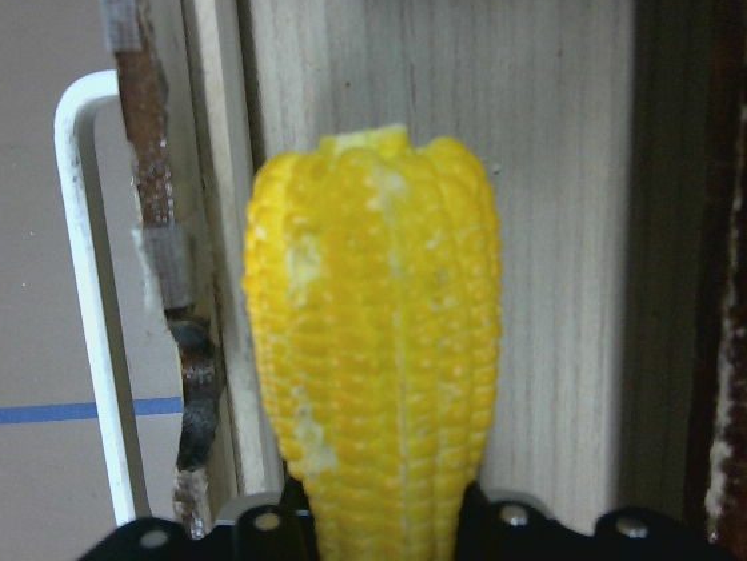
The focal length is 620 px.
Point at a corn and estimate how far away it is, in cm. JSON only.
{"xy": [374, 346], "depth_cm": 11.1}
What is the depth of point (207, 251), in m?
0.174
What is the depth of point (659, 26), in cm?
19.2
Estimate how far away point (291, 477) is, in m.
0.126
